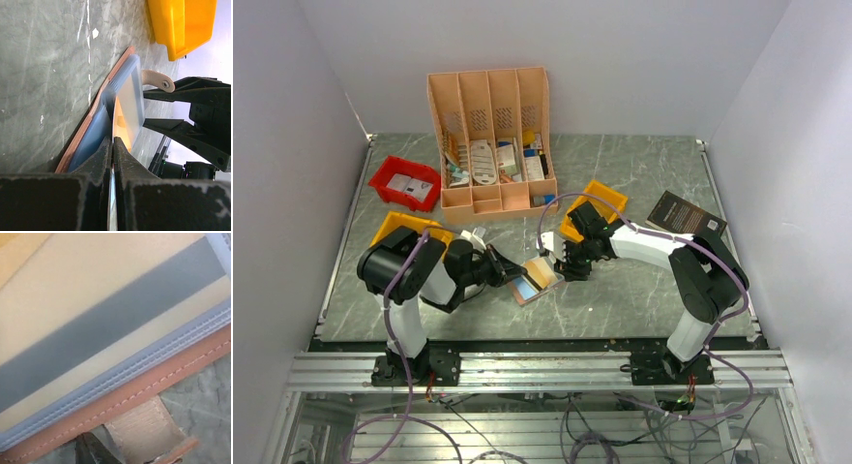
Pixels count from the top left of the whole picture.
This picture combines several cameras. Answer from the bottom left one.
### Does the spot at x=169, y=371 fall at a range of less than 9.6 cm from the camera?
No.

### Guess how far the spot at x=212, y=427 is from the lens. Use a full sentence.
The estimated depth of the spot at x=212, y=427 from the camera is 15.7 cm.

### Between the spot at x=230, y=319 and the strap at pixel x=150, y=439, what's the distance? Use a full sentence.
The distance of the spot at x=230, y=319 from the strap at pixel x=150, y=439 is about 5.0 cm.

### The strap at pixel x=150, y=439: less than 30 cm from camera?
Yes.

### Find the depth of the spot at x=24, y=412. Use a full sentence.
From where the picture was taken, the spot at x=24, y=412 is about 13.8 cm away.

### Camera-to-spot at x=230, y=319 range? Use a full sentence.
From the look of it, the spot at x=230, y=319 is 14.5 cm from the camera.

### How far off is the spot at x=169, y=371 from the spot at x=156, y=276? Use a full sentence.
Measured point to point, the spot at x=156, y=276 and the spot at x=169, y=371 are 3.3 cm apart.

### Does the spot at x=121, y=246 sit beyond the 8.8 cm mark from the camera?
Yes.

